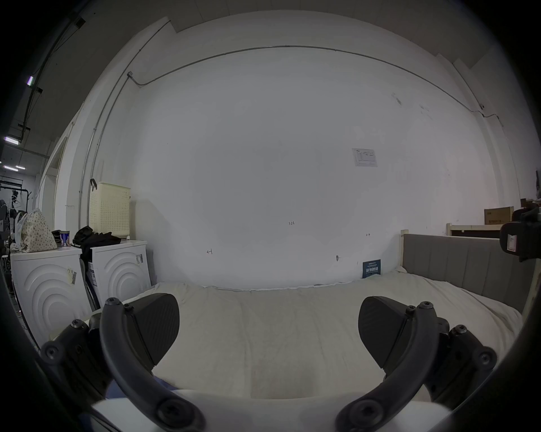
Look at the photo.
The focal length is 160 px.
point (x=135, y=199) range from camera: 126 cm.
point (x=280, y=243) camera depth: 115 cm.
camera-to-point (x=239, y=150) distance: 120 cm.
point (x=304, y=231) z distance from camera: 115 cm.
nearer the camera, point (x=156, y=169) or point (x=272, y=301): Point (x=272, y=301).
estimated depth of point (x=219, y=207): 119 cm.
